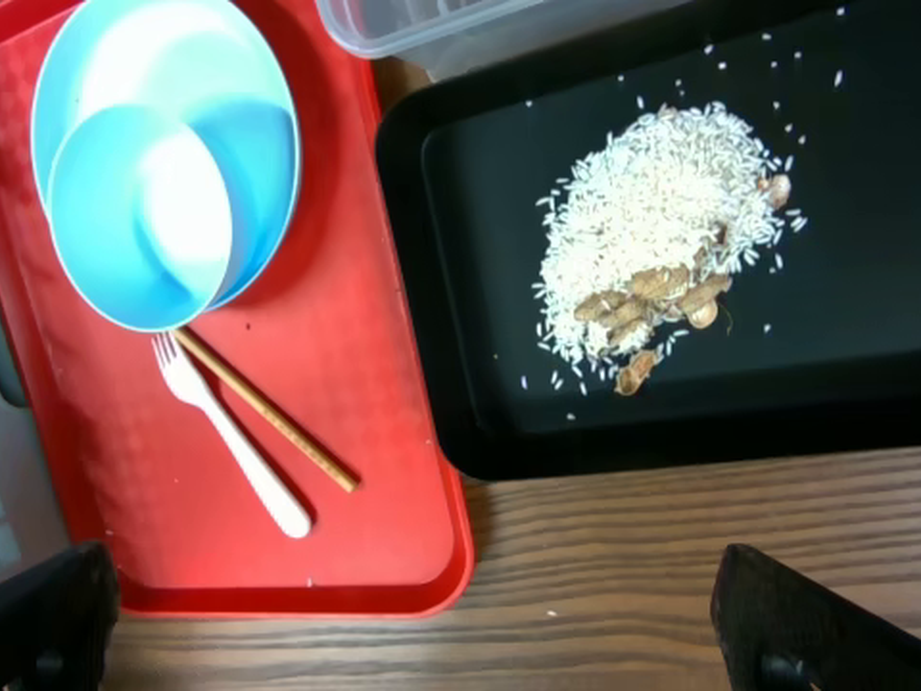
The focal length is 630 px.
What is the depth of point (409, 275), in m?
0.30
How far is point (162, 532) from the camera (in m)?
0.43
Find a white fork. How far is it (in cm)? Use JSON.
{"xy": [183, 377], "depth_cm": 39.3}
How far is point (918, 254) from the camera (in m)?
0.26
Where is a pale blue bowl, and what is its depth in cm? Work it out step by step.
Location: (141, 214)
Edges: (140, 106), (140, 329)
Span in the image = 329 - 106 = 223 px
Real span ≈ 12.2 cm
Depth = focal length · real span / span in the image = 630 · 12.2 / 223 = 34.5 cm
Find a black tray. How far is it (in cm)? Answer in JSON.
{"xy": [887, 365], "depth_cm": 27.0}
